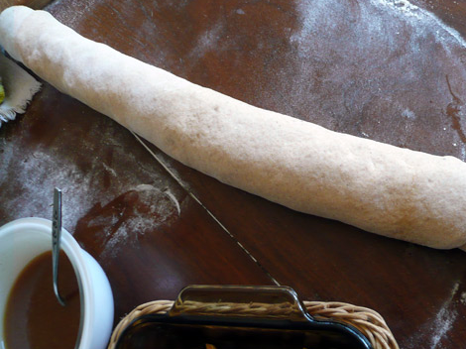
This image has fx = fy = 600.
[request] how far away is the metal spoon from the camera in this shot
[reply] The metal spoon has a depth from the camera of 594 millimetres.
